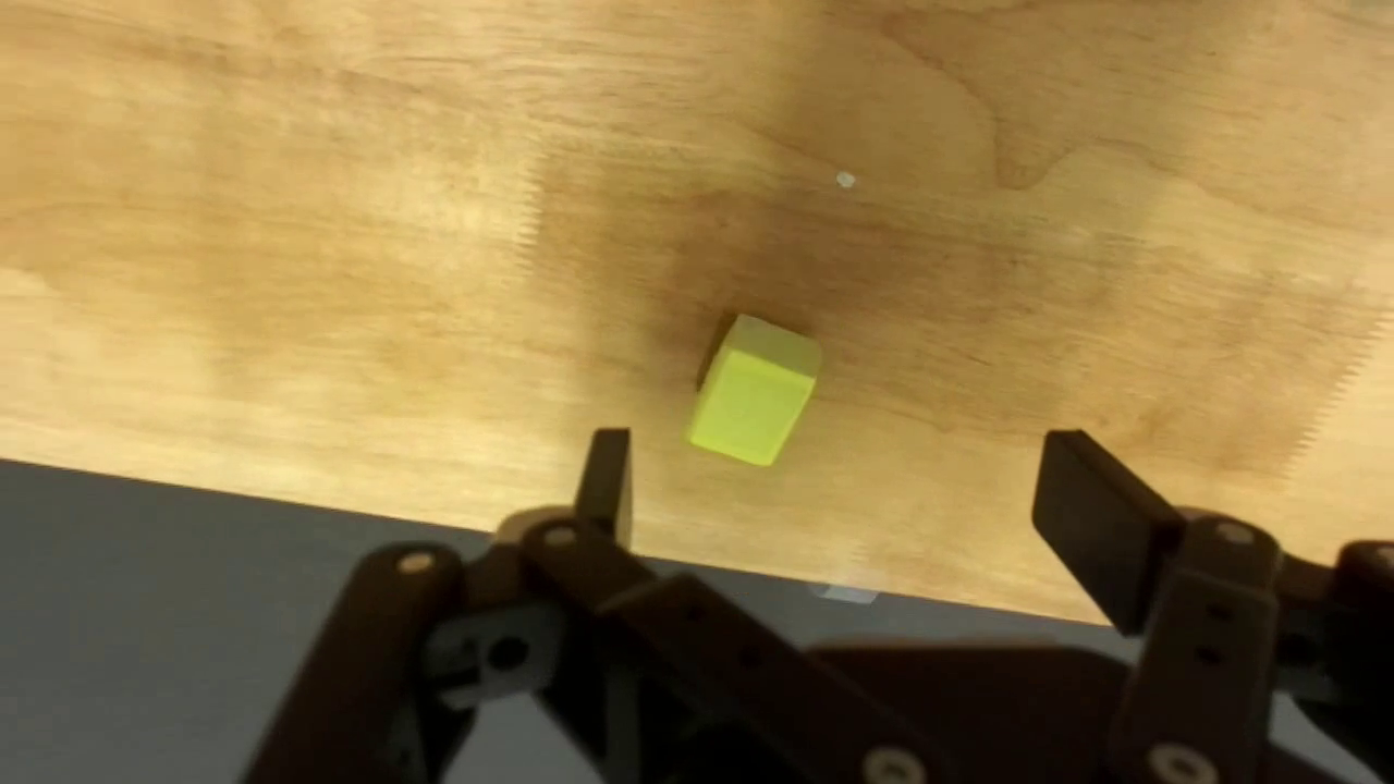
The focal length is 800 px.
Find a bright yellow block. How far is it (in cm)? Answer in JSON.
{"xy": [757, 384], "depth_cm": 23.0}
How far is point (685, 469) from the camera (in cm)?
27.9
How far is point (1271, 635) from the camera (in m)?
0.089
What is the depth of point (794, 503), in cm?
28.7
